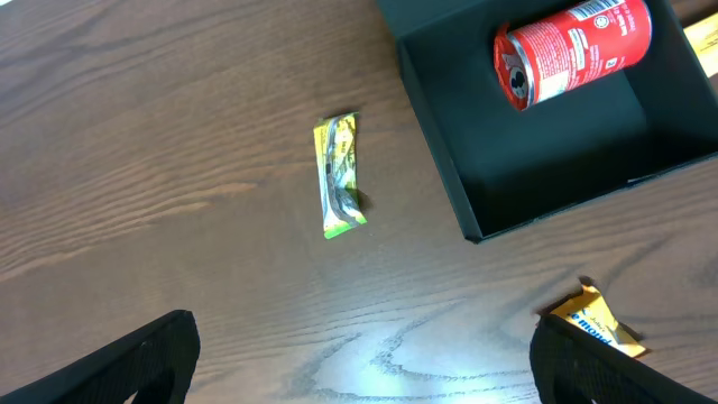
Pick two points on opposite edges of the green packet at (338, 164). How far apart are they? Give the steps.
True size ≈ 11.2 cm
Edges: (333, 118), (345, 230)
Size in pixels = sqrt((345 - 333)^2 + (230 - 118)^2) = 113 px
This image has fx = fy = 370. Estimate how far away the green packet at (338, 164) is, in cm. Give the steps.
Depth = focal length * true size / size in pixels = 370 * 11.2 / 113 = 36.7 cm
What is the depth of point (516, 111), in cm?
35.6
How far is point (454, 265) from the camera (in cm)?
35.9
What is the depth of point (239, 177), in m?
0.404
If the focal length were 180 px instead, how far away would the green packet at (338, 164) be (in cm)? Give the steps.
Depth = focal length * true size / size in pixels = 180 * 11.2 / 113 = 17.8 cm
